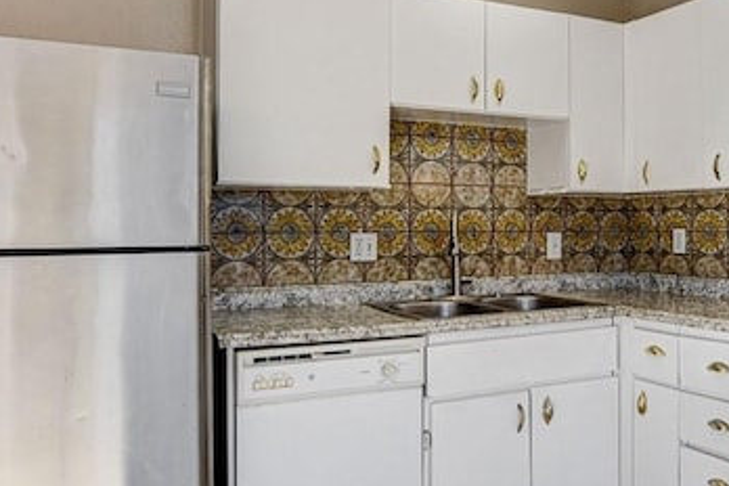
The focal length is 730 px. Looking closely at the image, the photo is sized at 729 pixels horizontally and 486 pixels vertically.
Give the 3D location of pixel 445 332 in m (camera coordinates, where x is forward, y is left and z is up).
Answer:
(2.48, -0.28, -0.30)

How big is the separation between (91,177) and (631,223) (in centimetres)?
259

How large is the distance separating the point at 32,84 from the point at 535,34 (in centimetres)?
187

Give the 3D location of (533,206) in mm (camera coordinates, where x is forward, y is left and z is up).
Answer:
(3317, -782, 169)

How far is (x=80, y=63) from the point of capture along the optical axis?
1.90m

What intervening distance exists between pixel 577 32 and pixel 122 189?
6.48 feet

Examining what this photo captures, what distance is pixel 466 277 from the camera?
3171mm

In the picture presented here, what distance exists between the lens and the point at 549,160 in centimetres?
311

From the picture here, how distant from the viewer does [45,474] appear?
73.7 inches

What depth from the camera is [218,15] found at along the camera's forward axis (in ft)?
8.09

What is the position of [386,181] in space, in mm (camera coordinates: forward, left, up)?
(2686, -86, 226)

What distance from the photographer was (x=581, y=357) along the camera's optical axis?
268cm

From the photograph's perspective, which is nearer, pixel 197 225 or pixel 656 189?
pixel 197 225

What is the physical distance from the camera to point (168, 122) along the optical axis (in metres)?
1.98

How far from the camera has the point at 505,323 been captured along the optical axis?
256 cm

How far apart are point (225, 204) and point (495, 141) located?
1.22m

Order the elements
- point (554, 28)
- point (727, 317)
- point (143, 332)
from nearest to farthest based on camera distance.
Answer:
point (143, 332) < point (727, 317) < point (554, 28)

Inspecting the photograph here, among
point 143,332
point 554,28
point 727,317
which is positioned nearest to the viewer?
point 143,332

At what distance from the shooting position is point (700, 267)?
10.3 feet

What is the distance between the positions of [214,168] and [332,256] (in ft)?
2.16

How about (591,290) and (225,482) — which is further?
(591,290)

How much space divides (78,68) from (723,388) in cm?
212

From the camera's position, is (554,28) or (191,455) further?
(554,28)
